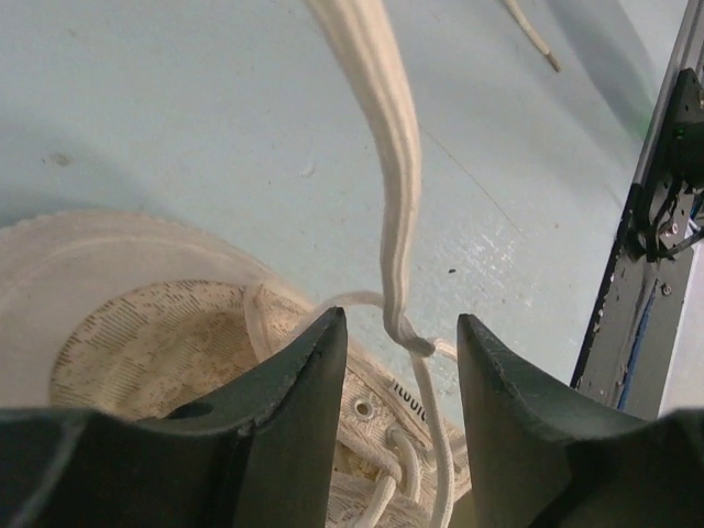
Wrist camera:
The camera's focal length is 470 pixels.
For the shoe near (109, 312) and the thin dark scratch near (432, 138) to be equally far from the camera by moving only the thin dark scratch near (432, 138), should the thin dark scratch near (432, 138) go toward the camera or away from the camera?
Answer: toward the camera
If a line-scan sensor read this frame column by column starting from the left edge, which would it capture first, the shoe near (109, 312) or the thin dark scratch near (432, 138)?
Answer: the shoe
Suppose a calibration error shifted a marker from the thin dark scratch near (432, 138) to the shoe near (109, 312). In which direction is the shift, right or left?
Answer: left
Measuring distance in pixels from the image's bottom edge, which of the thin dark scratch near (432, 138) or the shoe near (109, 312) is farther?
Answer: the thin dark scratch
